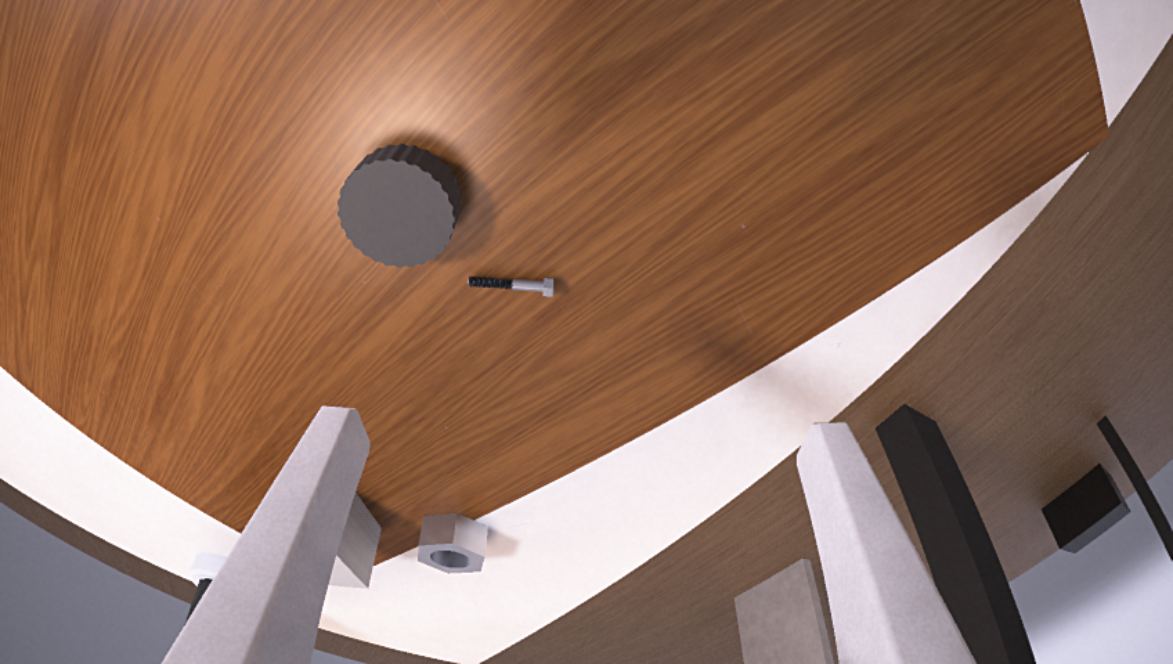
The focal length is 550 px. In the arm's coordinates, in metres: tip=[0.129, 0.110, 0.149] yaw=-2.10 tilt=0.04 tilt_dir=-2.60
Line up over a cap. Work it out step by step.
Cap: pixel (400, 205)
Going straight down, the gripper lands at: (581, 204)
Offset right in the picture ≈ -0.055 m
Offset up in the picture ≈ 0.007 m
Picture right, in the arm's axes = (cos(yaw), sin(yaw)) = (cos(-2.10), sin(-2.10)) = (-0.505, -0.863)
Picture up, in the arm's axes = (-sin(yaw), cos(yaw)) = (0.863, -0.505)
Move = offset right · picture right + offset up · picture up = -0.055 · (-0.505, -0.863) + 0.007 · (0.863, -0.505) = (0.034, 0.044) m
Target = tip + move = (0.129, 0.110) + (0.034, 0.044) = (0.163, 0.154) m
Distance to move = √(0.034² + 0.044²) = 0.056 m
Lined up before the move (within 0.02 m)? 0.056 ≥ 0.02, so no
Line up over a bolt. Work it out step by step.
Bolt: pixel (515, 284)
Going straight down, the gripper lands at: (581, 204)
Offset right in the picture ≈ -0.023 m
Offset up in the picture ≈ -0.028 m
Picture right, in the arm's axes = (cos(yaw), sin(yaw)) = (cos(-2.10), sin(-2.10)) = (-0.505, -0.863)
Picture up, in the arm's axes = (-sin(yaw), cos(yaw)) = (0.863, -0.505)
Move = offset right · picture right + offset up · picture up = -0.023 · (-0.505, -0.863) + (-0.028) · (0.863, -0.505) = (-0.013, 0.034) m
Target = tip + move = (0.129, 0.110) + (-0.013, 0.034) = (0.116, 0.144) m
Distance to move = √((-0.013)² + 0.034²) = 0.036 m
Lined up before the move (within 0.02 m)? 0.036 ≥ 0.02, so no
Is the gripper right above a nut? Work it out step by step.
Nut: pixel (455, 538)
Going straight down, the gripper lands at: (581, 204)
Offset right in the picture ≈ -0.068 m
Offset up in the picture ≈ -0.191 m
Picture right, in the arm's axes = (cos(yaw), sin(yaw)) = (cos(-2.10), sin(-2.10)) = (-0.505, -0.863)
Picture up, in the arm's axes = (-sin(yaw), cos(yaw)) = (0.863, -0.505)
Move = offset right · picture right + offset up · picture up = -0.068 · (-0.505, -0.863) + (-0.191) · (0.863, -0.505) = (-0.130, 0.155) m
Target = tip + move = (0.129, 0.110) + (-0.130, 0.155) = (-0.001, 0.265) m
Distance to move = √((-0.130)² + 0.155²) = 0.202 m
Lined up (within 0.02 m)? 0.202 ≥ 0.02, so no
